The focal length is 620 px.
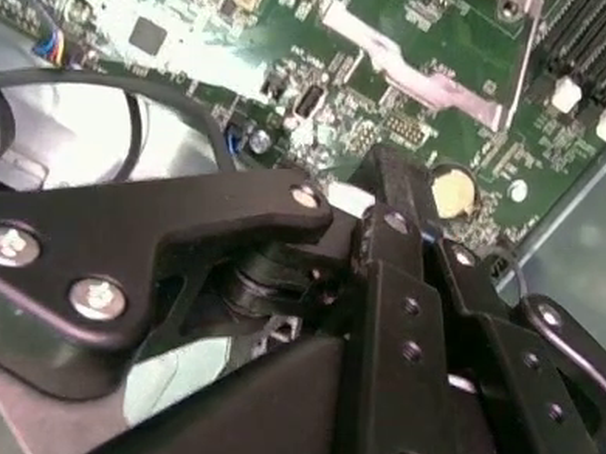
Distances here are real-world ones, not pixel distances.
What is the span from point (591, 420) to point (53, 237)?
0.090 metres

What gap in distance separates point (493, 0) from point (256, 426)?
0.597ft

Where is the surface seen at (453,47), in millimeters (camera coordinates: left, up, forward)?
(-53, 64, 212)

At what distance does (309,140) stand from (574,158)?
103 millimetres

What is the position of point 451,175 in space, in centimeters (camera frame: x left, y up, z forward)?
(-5.7, 1.9, 22.9)

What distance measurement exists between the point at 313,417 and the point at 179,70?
174mm

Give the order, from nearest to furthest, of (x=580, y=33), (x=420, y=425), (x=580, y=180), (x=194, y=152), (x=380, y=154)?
1. (x=420, y=425)
2. (x=380, y=154)
3. (x=580, y=33)
4. (x=580, y=180)
5. (x=194, y=152)

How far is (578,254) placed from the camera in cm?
21.5

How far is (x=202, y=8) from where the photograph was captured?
211 millimetres

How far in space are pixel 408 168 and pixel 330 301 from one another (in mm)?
54

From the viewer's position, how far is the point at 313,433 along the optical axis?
0.072m

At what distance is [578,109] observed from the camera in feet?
0.671

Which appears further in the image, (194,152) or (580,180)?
(194,152)

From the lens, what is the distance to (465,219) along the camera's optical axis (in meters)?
0.243

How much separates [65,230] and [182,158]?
179mm

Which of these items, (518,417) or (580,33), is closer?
(518,417)

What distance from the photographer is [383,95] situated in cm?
22.2

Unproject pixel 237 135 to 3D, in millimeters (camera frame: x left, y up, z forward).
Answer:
(23, 33, 223)

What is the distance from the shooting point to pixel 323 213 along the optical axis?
11.5cm

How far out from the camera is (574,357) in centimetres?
10.7

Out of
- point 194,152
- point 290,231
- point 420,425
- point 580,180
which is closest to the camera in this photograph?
point 420,425

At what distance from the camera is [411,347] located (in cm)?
8.4
